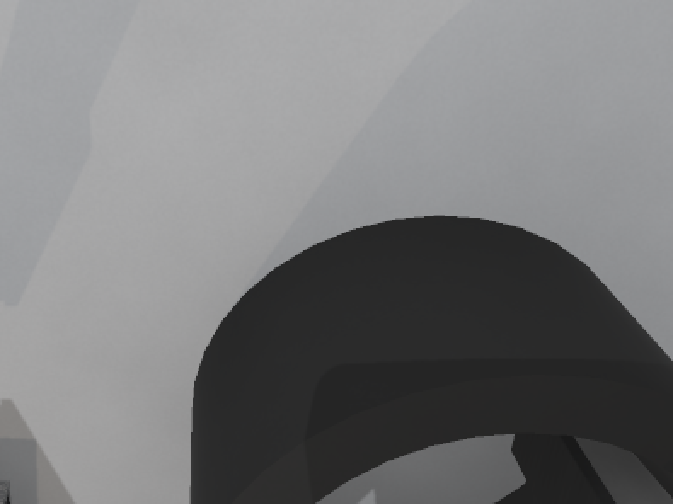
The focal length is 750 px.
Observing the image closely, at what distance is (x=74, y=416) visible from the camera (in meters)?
0.161

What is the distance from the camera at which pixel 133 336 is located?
0.503 feet

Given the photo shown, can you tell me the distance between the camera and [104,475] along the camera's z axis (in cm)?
17.1

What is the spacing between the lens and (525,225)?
15.5cm

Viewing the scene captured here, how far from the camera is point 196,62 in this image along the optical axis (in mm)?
127

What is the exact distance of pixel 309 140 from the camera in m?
0.138
